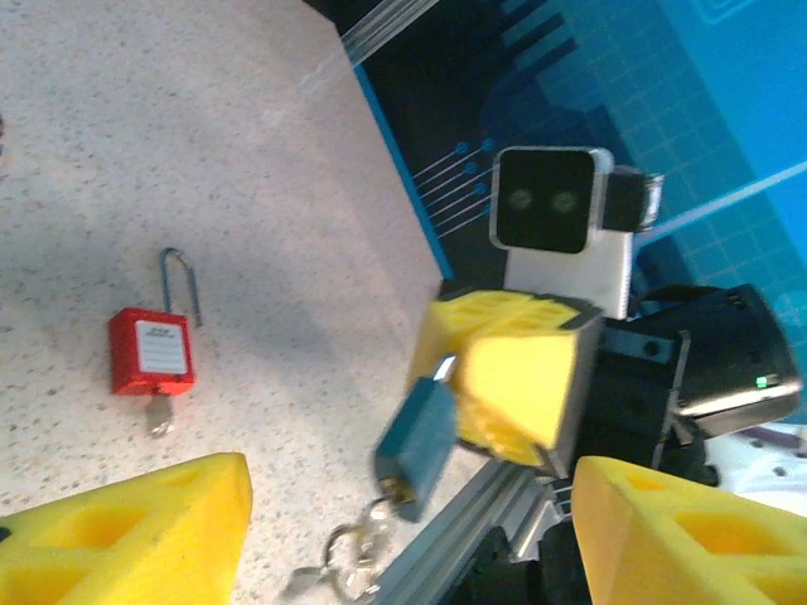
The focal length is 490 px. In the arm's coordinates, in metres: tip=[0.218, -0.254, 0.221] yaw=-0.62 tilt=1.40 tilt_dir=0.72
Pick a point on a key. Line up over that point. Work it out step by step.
Key: pixel (416, 437)
Spot straight below the gripper: left of the picture
Error right in the picture ≈ 0.008 m
Error up in the picture ≈ 0.015 m
Picture right, in the arm's axes = (cos(yaw), sin(yaw)) = (cos(-0.62), sin(-0.62)) = (0.814, -0.581)
Picture up, in the arm's axes = (-sin(yaw), cos(yaw)) = (0.581, 0.814)
Move = error right × picture right + error up × picture up = 0.008 × (0.814, -0.581) + 0.015 × (0.581, 0.814) = (0.015, 0.008) m
New position = tip + move = (0.218, -0.254) + (0.015, 0.008) = (0.233, -0.246) m
Length of the move = √(0.015² + 0.008²) = 0.017 m
Lined up before the move (within 0.02 m)? 0.017 < 0.02, so yes
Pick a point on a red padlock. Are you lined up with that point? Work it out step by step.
Red padlock: pixel (153, 354)
Spot straight below the gripper: left of the picture
Error right in the picture ≈ 0.012 m
Error up in the picture ≈ 0.130 m
Picture right, in the arm's axes = (cos(yaw), sin(yaw)) = (cos(-0.62), sin(-0.62)) = (0.814, -0.581)
Picture up, in the arm's axes = (-sin(yaw), cos(yaw)) = (0.581, 0.814)
Move = error right × picture right + error up × picture up = 0.012 × (0.814, -0.581) + 0.130 × (0.581, 0.814) = (0.085, 0.099) m
New position = tip + move = (0.218, -0.254) + (0.085, 0.099) = (0.303, -0.155) m
Length of the move = √(0.085² + 0.099²) = 0.130 m
Lined up (within 0.02 m)? 0.130 ≥ 0.02, so no
